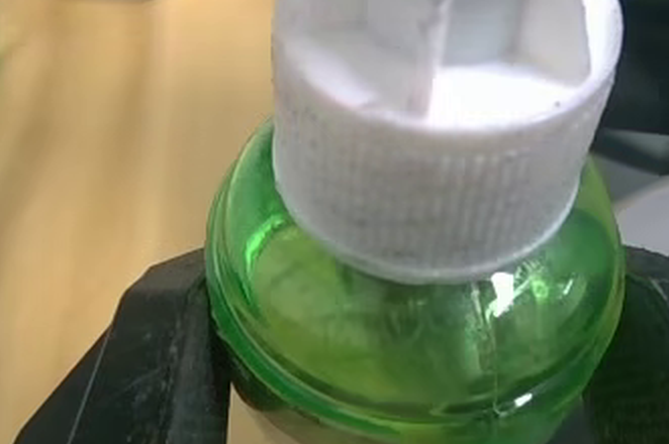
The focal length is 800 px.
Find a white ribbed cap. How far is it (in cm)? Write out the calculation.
Pixel: (449, 27)
Opposite edges: (277, 3), (615, 3)
Span in pixels = 615 - 277 = 338 px
True span ~ 2.5 cm
Depth = focal length * true span / span in pixels = 800 * 2.5 / 338 = 5.9 cm
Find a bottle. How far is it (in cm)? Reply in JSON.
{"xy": [413, 253], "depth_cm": 6.3}
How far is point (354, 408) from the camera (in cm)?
7.0
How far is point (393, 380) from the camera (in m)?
0.068
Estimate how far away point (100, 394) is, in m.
0.066
